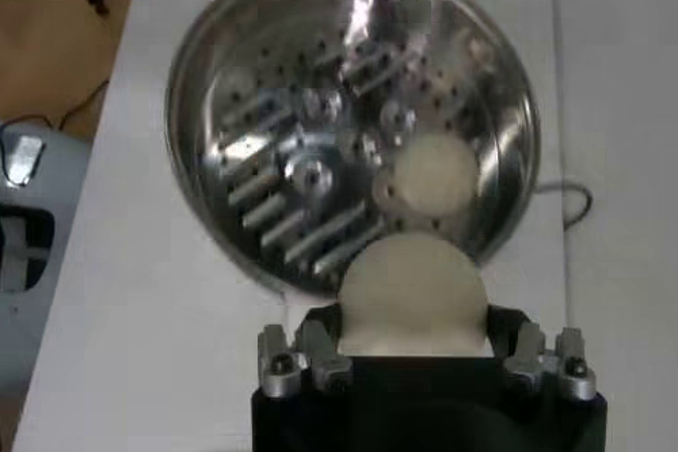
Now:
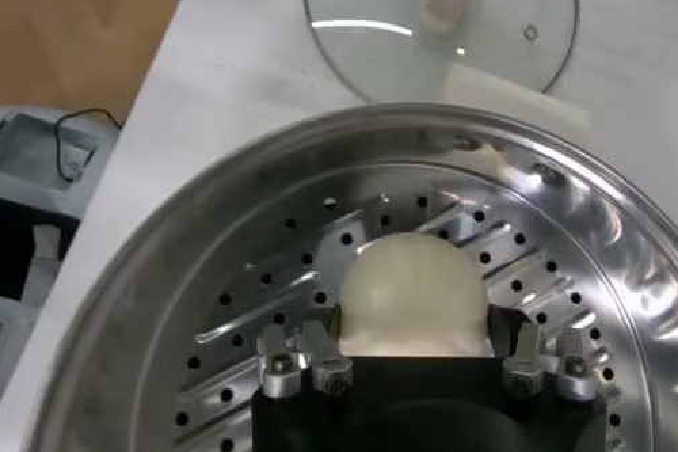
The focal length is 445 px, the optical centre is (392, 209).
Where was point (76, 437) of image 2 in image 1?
[181, 133]
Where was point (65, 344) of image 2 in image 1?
[169, 76]
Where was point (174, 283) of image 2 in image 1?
[205, 82]
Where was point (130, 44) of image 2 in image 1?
[47, 61]
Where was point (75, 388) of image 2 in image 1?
[177, 102]
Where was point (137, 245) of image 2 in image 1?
[196, 28]
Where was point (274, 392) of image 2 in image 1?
on the gripper
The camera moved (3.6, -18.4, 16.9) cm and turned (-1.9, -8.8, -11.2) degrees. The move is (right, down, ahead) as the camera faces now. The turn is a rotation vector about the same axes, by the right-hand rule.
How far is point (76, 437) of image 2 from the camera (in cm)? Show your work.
Same point in image 1: (181, 133)
Lens distortion: small
Corrected for the turn = (181, 133) rotated by (1.9, 8.8, 11.2) degrees = (277, 91)
Disparity in y = 91 - 437 = -346 px
Pixels from centre = 91 - 209 = -118 px
Depth = (focal length · move down - pixels from centre · move ahead) / disparity = (445 · (-18.4) - (-118) · 16.9) / (-346) = (-8188 - (-1994.2)) / (-346) = -6193.8 / (-346) = 17.9 cm
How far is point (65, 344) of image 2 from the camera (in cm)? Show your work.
Same point in image 1: (169, 76)
Lens distortion: small
Corrected for the turn = (169, 76) rotated by (1.9, 8.8, 11.2) degrees = (276, 35)
Disparity in y = 35 - 344 = -309 px
Pixels from centre = 35 - 209 = -174 px
Depth = (focal length · move down - pixels from centre · move ahead) / disparity = (445 · (-18.4) - (-174) · 16.9) / (-309) = (-8188 - (-2940.6)) / (-309) = -5247.4 / (-309) = 17.0 cm
